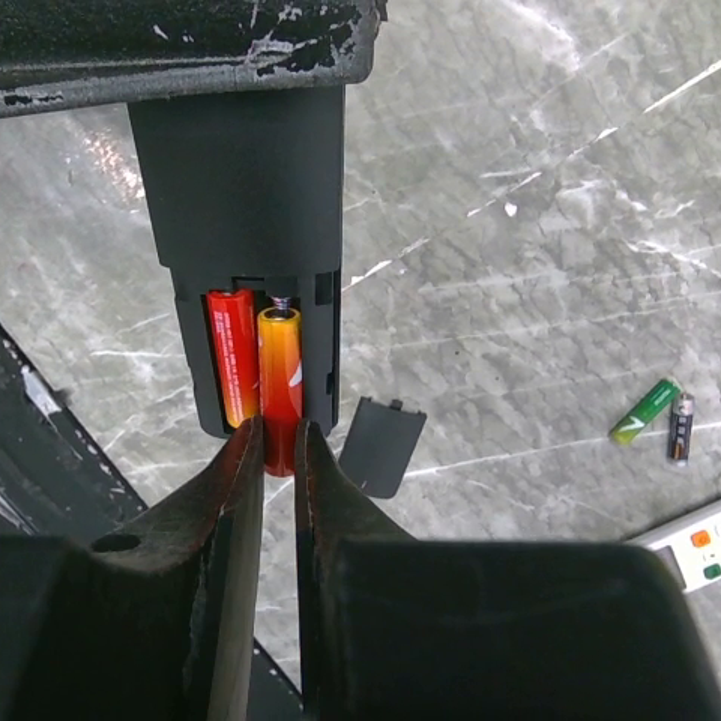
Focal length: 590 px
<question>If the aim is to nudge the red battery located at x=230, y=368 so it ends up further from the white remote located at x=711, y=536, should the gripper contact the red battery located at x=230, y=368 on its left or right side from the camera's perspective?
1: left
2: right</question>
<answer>2</answer>
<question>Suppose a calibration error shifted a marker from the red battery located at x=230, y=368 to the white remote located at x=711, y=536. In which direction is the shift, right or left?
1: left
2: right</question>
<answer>2</answer>
